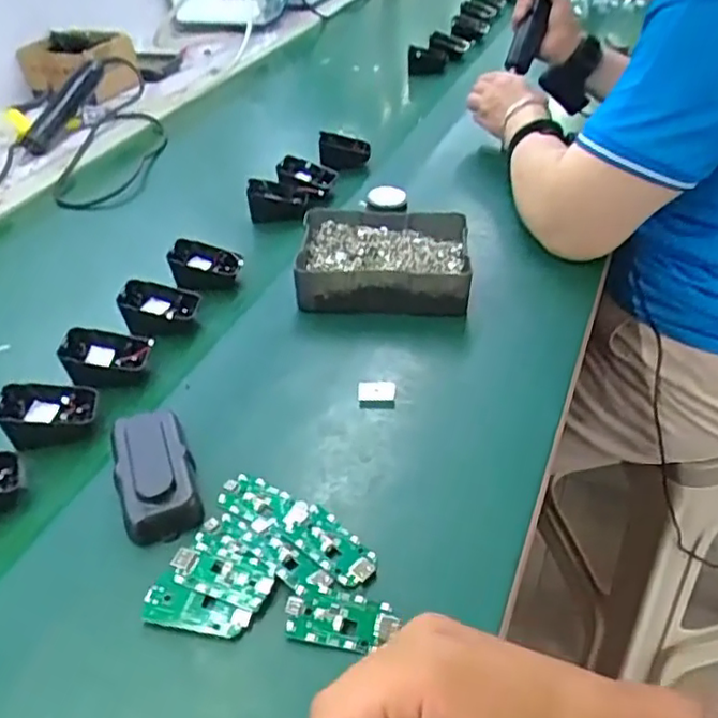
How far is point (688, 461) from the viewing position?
2.646 feet

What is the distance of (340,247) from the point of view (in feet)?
2.29

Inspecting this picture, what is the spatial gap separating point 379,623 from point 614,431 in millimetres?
514

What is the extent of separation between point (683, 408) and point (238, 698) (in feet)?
1.94

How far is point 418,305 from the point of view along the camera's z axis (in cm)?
64.3

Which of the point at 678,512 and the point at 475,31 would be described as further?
the point at 475,31

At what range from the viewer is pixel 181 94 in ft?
4.12

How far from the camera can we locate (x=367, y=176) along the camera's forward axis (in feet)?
3.03

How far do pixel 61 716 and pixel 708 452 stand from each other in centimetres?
70.9

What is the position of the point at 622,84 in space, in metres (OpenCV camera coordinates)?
(0.235, -0.245, 0.621)

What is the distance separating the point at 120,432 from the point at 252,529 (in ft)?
0.42

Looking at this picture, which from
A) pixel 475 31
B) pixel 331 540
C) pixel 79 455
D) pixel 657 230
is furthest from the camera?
pixel 475 31

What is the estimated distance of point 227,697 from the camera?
0.38 meters

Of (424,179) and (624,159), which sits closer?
(624,159)

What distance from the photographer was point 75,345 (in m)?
0.58

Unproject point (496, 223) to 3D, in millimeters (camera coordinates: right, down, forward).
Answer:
(157, -155, 795)

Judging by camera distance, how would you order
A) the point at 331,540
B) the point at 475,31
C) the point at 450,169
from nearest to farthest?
the point at 331,540 < the point at 450,169 < the point at 475,31

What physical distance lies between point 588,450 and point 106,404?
57.4 cm

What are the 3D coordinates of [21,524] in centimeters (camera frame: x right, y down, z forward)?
(-23.8, 11.7, 49.2)

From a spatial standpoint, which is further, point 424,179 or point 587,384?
point 424,179

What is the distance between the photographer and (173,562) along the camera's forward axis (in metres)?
0.43

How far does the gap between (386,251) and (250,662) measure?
1.366 feet

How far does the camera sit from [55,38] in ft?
3.94
